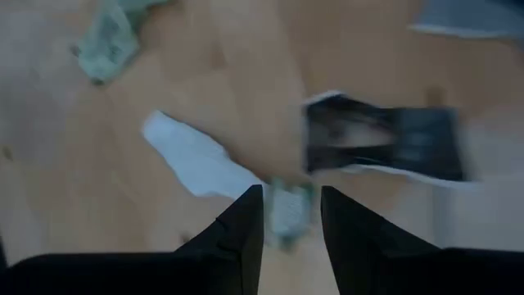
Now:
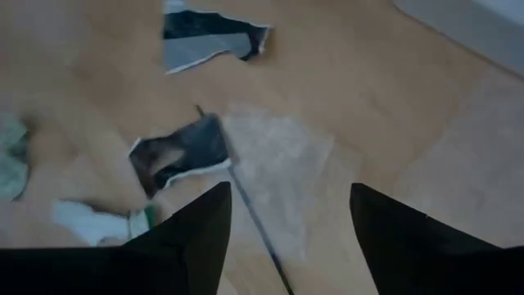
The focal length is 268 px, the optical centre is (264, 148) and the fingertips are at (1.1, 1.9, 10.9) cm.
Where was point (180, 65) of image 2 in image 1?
[442, 26]
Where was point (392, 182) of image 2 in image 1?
out of view
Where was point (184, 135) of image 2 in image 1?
[405, 118]
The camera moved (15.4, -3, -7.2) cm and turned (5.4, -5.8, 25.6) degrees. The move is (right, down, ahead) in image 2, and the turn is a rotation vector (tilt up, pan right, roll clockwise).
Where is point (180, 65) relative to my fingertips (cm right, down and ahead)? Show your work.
In image 1: (442, 26)
Lens distortion: small
With the camera's turn undone = (442, 26) rotated by (-5.4, 5.8, -25.6) degrees = (405, -22)
Shift in x = 405 - 180 = 225 px
Pixels from centre = 405 - 264 = 141 px
Depth = (focal length * move right - pixels from centre * move ahead) / shift = (268 * 15.4 - 141 * (-7.2)) / 225 = (4127.2 - (-1015.2)) / 225 = 5142.4 / 225 = 22.9 cm
Right of the camera = (x - centre x) * depth / focal length = (180 - 264) * 22.9 / 268 = -7.2 cm
Down from the camera = (y - centre y) * depth / focal length = (65 - 148) * 22.9 / 268 = -7.1 cm
Offset = (right, down, depth) - fingertips = (-7.2, -7.1, 22.9) - (1.1, 1.9, 10.9) = (-8.3, -9.0, 12.0) cm
Would closing now pinch that exact spot? no
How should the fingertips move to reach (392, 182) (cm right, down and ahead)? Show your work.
In image 1: out of view, so can't triangulate
Depth: about 18.9 cm
Right of the camera = (x - centre x) * depth / focal length = (392 - 264) * 18.9 / 268 = 9.0 cm
Down from the camera = (y - centre y) * depth / focal length = (182 - 148) * 18.9 / 268 = 2.4 cm
Offset = (right, down, depth) - fingertips = (9.0, 2.4, 18.9) - (1.1, 1.9, 10.9) = (7.9, 0.5, 8.0) cm
Would closing now pinch that exact spot? no
